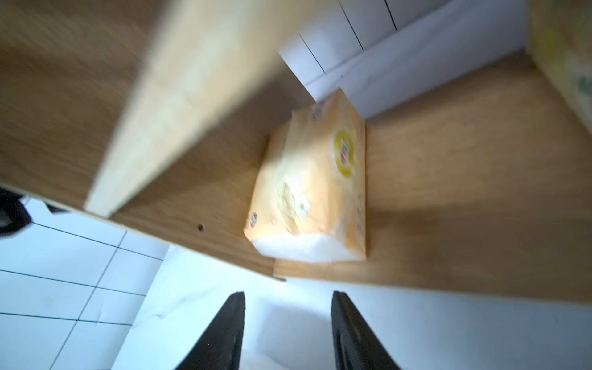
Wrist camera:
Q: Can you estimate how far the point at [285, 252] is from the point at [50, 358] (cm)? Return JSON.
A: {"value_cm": 59}
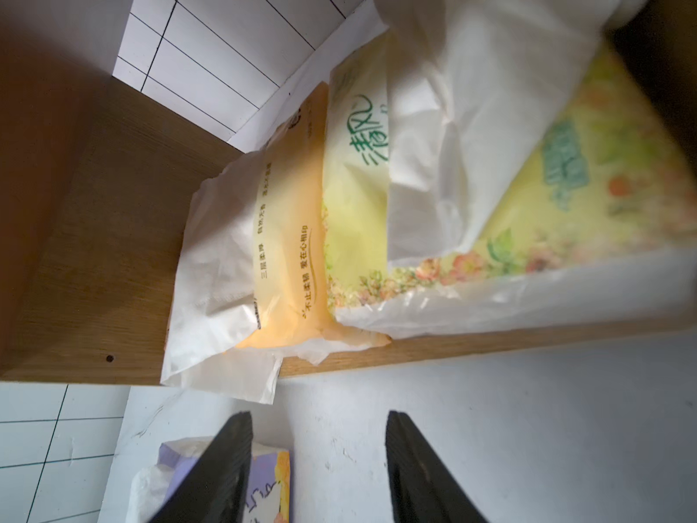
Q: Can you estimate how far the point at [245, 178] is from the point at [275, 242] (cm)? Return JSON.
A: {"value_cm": 6}
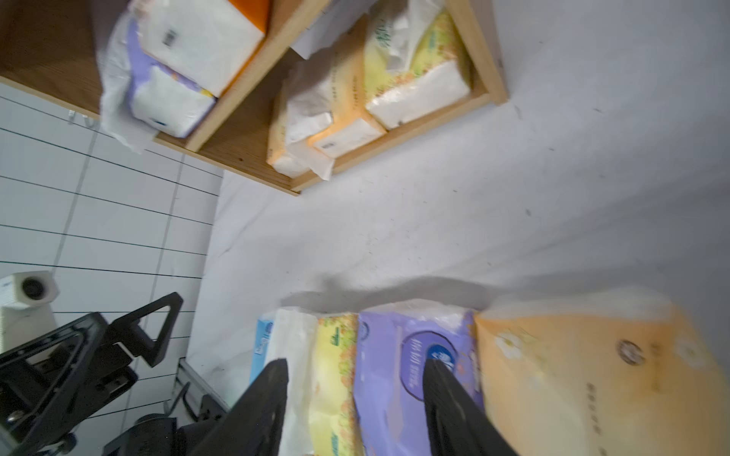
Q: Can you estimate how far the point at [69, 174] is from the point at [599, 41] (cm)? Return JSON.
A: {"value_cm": 87}
